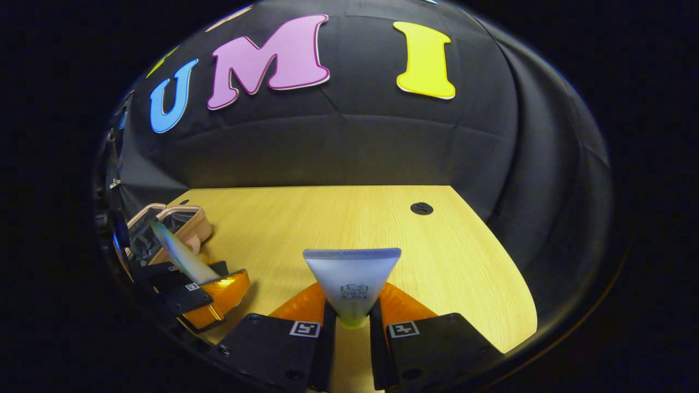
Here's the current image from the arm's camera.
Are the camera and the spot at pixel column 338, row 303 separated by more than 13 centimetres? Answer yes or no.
No.
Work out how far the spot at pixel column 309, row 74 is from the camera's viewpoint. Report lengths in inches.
11.7 inches.
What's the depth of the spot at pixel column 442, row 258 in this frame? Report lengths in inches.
9.8 inches.
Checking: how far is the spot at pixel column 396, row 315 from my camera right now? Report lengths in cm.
7.9 centimetres.
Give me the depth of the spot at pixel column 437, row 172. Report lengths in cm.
46.9 centimetres.
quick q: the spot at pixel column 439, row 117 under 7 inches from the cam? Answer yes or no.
No.
